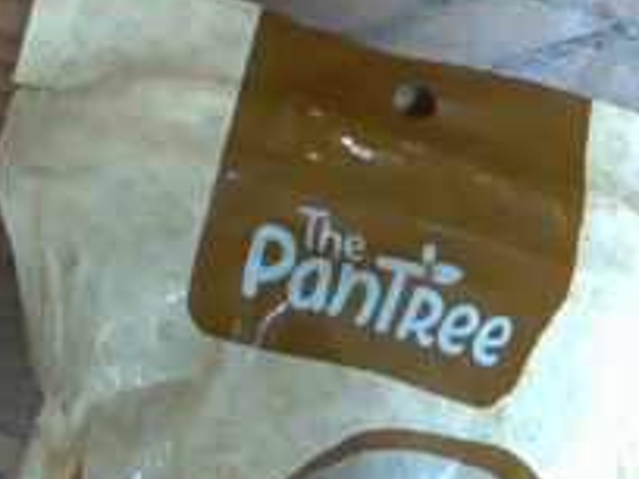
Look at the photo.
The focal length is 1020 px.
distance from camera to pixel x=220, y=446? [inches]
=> Pixel x=220, y=446 sits about 7.2 inches away.
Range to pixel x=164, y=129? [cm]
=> Maybe 18.6 centimeters.
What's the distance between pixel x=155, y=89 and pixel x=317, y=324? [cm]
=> My estimate is 5.3 centimeters.
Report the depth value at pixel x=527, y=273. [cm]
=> It's roughly 19.6 centimeters from the lens.
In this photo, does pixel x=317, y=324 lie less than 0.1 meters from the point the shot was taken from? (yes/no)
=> No.
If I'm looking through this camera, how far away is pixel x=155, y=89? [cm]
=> Pixel x=155, y=89 sits about 18.8 centimeters away.
